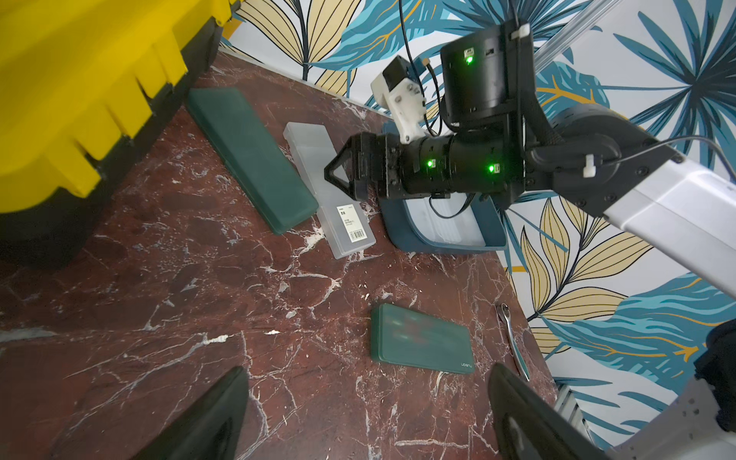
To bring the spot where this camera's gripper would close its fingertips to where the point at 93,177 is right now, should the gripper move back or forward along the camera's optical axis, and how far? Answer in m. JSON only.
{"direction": "forward", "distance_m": 0.039}

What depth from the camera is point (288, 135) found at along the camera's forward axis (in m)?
0.38

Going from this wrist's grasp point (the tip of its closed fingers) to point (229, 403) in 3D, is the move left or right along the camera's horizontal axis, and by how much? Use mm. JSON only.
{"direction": "left", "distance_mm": 44}

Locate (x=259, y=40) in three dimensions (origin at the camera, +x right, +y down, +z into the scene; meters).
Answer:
(-0.187, -0.306, 0.447)

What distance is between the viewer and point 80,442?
179 mm

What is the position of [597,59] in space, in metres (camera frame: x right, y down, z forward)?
(0.547, -0.377, 0.612)

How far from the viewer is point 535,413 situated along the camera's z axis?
70 mm

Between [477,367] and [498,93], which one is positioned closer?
[498,93]

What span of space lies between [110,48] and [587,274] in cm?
85.2

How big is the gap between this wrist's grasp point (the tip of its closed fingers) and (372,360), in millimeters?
275

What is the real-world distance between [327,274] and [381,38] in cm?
45.8

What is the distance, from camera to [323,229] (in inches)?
15.07

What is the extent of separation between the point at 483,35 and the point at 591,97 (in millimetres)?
643

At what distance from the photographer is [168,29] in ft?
0.57

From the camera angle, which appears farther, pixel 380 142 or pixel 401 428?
pixel 401 428

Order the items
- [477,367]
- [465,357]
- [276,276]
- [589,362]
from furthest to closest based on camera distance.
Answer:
[589,362], [477,367], [465,357], [276,276]

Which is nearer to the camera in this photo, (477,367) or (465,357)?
(465,357)

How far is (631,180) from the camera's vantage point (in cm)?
18.4

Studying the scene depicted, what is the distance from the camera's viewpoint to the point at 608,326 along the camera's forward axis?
23.48 inches

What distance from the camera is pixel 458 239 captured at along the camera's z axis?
51.2cm

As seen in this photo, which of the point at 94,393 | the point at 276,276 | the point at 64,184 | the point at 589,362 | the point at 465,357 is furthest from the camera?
the point at 589,362

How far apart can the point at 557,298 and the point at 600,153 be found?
2.077 feet

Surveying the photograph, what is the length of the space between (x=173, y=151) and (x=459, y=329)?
473 mm

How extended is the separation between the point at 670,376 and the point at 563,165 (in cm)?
67.0

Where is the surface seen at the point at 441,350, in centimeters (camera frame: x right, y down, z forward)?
(11.5, 17.6, 39.7)

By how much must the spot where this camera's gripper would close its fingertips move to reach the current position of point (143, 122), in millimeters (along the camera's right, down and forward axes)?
(-142, -113, 68)

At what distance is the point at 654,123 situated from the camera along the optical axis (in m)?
0.54
